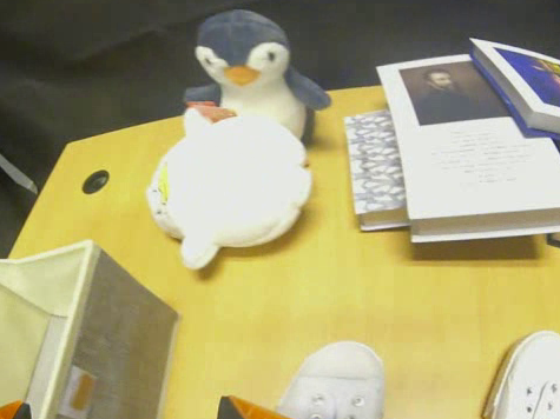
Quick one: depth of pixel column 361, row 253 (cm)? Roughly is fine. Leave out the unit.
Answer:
42
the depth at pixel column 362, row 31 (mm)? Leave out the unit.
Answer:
525
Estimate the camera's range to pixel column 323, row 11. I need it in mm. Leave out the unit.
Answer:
504
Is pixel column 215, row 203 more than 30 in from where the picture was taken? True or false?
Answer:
false
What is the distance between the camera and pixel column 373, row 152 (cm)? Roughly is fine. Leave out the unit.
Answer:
45
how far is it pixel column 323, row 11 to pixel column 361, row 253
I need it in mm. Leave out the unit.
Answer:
400
